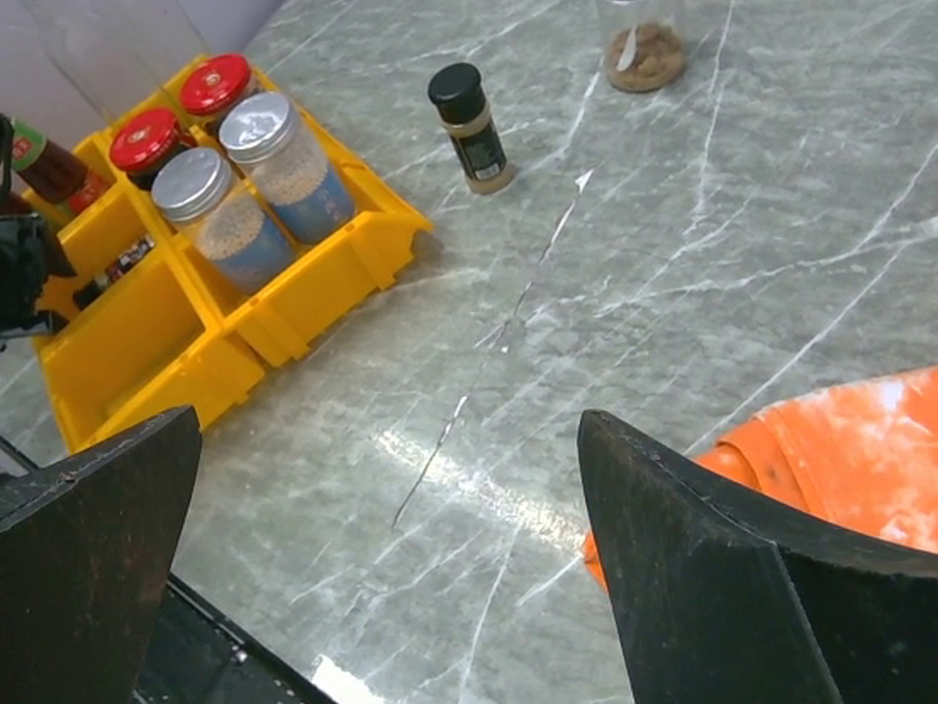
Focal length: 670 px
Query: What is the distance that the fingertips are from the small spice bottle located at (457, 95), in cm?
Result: About 38.9 cm.
